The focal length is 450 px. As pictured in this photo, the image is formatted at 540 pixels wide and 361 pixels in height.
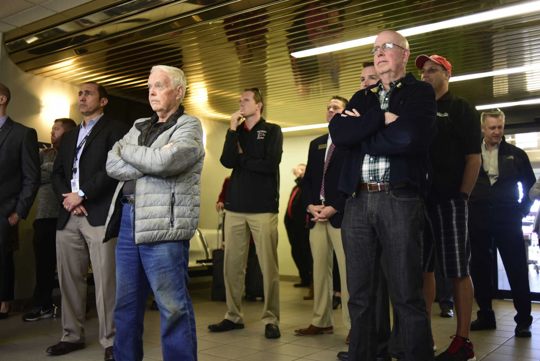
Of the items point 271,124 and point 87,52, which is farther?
point 87,52

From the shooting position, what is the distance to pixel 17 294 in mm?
5379

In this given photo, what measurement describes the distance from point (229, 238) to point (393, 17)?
254 centimetres

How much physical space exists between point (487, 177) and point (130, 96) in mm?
5114

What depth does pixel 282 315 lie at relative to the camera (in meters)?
5.01

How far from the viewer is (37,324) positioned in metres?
4.33

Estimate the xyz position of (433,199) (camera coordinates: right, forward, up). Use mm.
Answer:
(1071, 2980, -124)

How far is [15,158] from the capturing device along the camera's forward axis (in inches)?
136

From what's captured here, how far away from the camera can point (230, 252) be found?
4.03 metres

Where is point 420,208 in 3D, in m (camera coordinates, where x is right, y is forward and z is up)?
(0.72, 2.18, -0.13)

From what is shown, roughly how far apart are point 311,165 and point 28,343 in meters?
2.69

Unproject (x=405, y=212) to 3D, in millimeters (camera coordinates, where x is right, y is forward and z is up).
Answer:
(622, 2092, -146)

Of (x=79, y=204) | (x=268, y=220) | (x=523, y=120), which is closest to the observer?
(x=79, y=204)

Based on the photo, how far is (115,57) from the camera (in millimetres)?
5277

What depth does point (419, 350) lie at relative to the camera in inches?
80.0

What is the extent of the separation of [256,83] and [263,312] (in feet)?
11.6

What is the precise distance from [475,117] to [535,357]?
176 centimetres

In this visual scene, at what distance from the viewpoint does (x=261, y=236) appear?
3.91 m

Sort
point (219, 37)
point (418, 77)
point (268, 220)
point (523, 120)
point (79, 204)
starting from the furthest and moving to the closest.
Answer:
point (523, 120) > point (418, 77) > point (219, 37) > point (268, 220) > point (79, 204)

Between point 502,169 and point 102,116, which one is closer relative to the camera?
point 102,116

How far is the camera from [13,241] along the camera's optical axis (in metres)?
4.86

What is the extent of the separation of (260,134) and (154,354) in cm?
203
